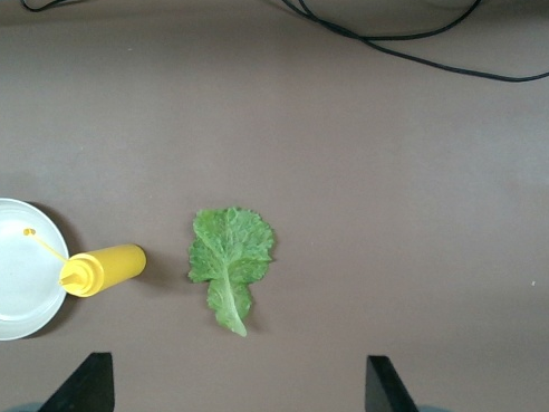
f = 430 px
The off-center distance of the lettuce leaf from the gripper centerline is 0.04 m left.
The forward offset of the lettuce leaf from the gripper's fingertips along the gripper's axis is 0.41 m.
